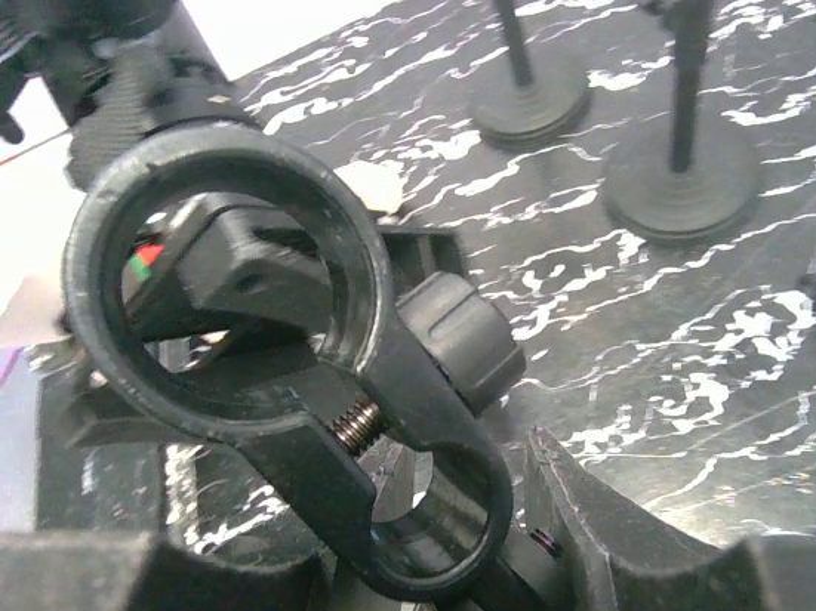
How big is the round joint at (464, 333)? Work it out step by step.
True size ~ 2.2 cm
Opposite edges: (426, 282), (507, 389)
Apparent size = sqrt((507 - 426)**2 + (389 - 282)**2) = 134 px
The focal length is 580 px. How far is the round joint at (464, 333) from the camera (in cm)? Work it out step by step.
Distance = focal length * true size / apparent size = 580 * 2.2 / 134 = 9.5 cm
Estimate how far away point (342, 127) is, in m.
0.569
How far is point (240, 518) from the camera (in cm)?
43.3
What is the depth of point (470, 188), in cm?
49.4
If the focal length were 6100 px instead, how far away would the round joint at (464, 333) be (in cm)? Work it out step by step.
Distance = focal length * true size / apparent size = 6100 * 2.2 / 134 = 100.1 cm
